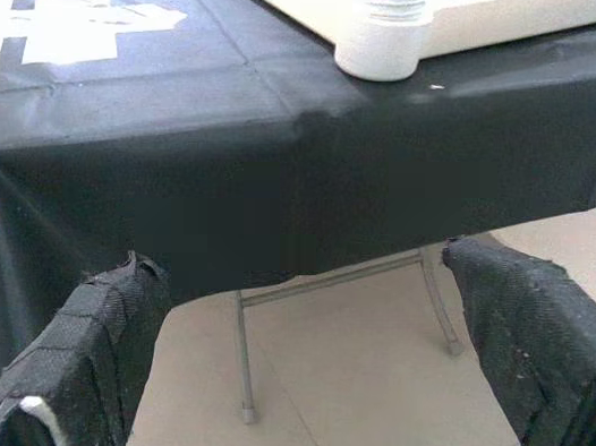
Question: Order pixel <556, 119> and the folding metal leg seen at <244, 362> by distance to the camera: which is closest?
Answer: Pixel <556, 119>

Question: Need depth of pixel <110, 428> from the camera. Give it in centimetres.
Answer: 7.3 centimeters

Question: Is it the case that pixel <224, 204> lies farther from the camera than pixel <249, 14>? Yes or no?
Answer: No

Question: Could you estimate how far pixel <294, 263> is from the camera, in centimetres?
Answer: 33.3 centimeters

